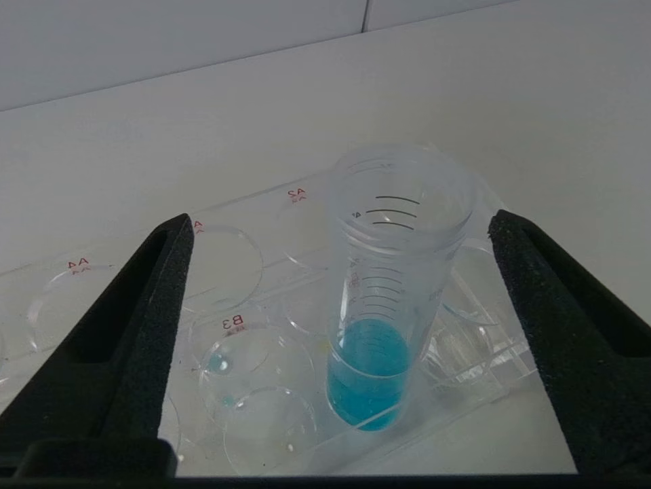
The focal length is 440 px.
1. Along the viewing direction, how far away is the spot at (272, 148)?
Around 267 millimetres.
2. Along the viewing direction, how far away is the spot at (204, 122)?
Around 273 millimetres.
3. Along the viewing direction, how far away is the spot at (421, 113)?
Around 299 millimetres.
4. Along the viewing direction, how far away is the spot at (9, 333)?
Around 190 millimetres.
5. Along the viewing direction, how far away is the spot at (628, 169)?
Around 295 millimetres.
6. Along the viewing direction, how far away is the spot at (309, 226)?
Around 238 millimetres.
